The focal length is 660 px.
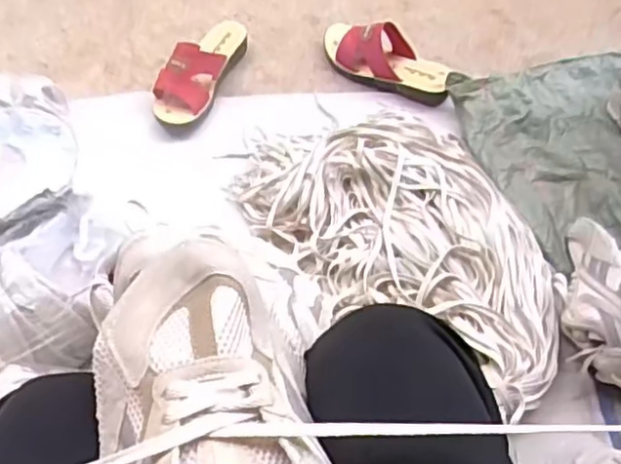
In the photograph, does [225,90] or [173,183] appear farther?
[225,90]

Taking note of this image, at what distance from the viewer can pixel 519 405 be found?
74.0 cm

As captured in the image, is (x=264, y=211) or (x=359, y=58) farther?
(x=359, y=58)

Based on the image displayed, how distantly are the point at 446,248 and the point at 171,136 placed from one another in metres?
0.47

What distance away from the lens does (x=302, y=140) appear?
1.00 metres

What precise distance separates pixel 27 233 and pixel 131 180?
0.19 meters

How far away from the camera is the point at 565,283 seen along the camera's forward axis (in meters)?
0.83

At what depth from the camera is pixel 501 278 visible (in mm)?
823

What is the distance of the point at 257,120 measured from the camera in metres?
1.05

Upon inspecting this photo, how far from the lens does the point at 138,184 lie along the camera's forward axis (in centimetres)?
93.8

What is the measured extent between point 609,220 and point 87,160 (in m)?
0.75

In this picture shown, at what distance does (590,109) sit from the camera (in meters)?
1.07

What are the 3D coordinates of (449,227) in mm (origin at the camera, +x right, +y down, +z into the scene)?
(177, -6, 839)

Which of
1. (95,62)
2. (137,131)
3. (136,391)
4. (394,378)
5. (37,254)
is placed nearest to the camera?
(136,391)

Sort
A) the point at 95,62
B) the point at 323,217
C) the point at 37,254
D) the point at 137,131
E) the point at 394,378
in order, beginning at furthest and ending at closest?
the point at 95,62, the point at 137,131, the point at 323,217, the point at 37,254, the point at 394,378

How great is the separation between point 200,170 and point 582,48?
697 millimetres

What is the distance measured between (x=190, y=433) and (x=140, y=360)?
0.05m

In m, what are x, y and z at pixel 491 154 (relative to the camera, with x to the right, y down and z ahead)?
(0.269, -0.115, 0.978)

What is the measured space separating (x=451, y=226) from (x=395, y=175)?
0.11 meters

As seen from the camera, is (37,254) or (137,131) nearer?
(37,254)

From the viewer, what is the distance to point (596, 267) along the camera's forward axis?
814 mm

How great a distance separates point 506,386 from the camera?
2.441 feet

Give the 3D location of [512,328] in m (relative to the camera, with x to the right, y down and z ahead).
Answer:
(0.242, 0.115, 0.791)
